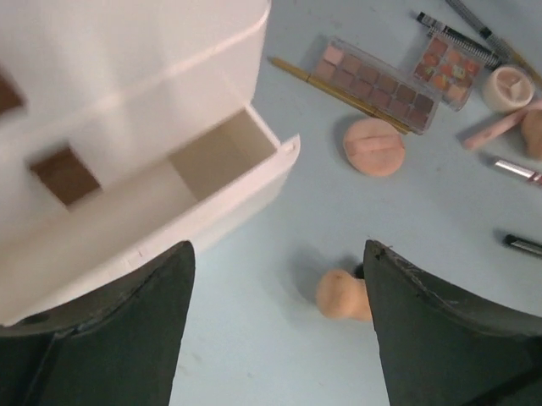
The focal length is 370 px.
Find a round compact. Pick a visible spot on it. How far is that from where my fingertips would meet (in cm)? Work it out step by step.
Where the fingertips would meet: pixel (278, 247), depth ≈ 14.9 cm
Round compact: pixel (508, 89), depth ≈ 38.7 cm
Forward = object depth - fingertip depth = 38.7 - 14.9 = 23.8 cm
Right of the fingertips ≈ 24.5 cm
Down from the fingertips ≈ -14.2 cm
Straight-line distance = sqrt(forward^2 + right^2 + down^2) = sqrt(23.8^2 + 24.5^2 + (-14.2)^2) = 37.0 cm
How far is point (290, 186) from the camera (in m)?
0.33
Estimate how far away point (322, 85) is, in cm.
35.9
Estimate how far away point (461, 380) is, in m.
0.07
